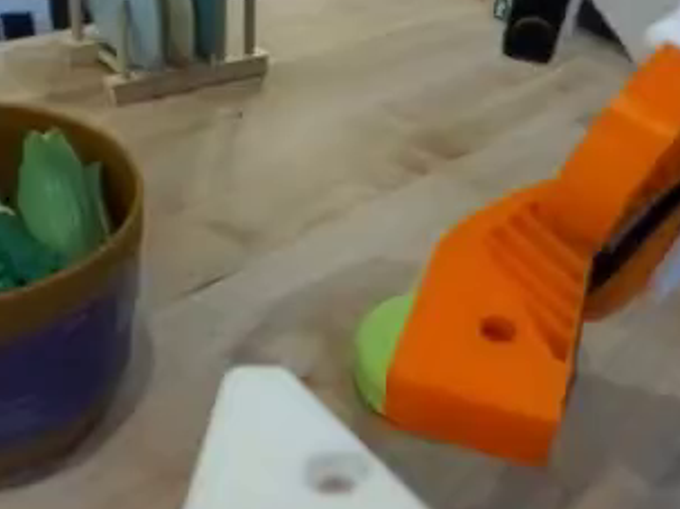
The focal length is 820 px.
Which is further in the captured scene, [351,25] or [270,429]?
[351,25]

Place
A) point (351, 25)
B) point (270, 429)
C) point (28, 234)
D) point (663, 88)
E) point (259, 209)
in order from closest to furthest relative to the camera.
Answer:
point (270, 429) < point (663, 88) < point (28, 234) < point (259, 209) < point (351, 25)

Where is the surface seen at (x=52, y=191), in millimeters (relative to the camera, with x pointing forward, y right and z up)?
(334, -111, 24)

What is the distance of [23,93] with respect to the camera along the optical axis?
58.6cm

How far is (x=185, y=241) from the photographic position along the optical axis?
0.471 m

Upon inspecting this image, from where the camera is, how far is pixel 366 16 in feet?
2.582

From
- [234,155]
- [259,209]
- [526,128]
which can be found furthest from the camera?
[526,128]

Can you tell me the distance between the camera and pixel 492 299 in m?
0.179

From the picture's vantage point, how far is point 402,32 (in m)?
0.767

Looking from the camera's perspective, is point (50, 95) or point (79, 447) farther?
point (50, 95)

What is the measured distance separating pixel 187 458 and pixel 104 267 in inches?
3.88

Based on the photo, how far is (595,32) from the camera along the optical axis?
0.832m

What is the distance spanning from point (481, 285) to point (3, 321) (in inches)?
6.54

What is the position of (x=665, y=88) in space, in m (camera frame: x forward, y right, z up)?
(0.187, 0.077, 0.039)

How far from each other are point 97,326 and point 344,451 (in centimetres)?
21.6

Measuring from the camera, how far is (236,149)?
22.04 inches

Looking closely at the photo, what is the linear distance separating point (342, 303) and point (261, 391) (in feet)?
1.034

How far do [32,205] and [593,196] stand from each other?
0.231 meters

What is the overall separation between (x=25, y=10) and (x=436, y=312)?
153.3 centimetres

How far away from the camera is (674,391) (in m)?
0.410

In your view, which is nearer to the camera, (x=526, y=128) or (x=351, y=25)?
(x=526, y=128)

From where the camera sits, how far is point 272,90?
24.98 inches

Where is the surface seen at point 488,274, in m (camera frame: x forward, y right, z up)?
(0.184, 0.034, -0.005)
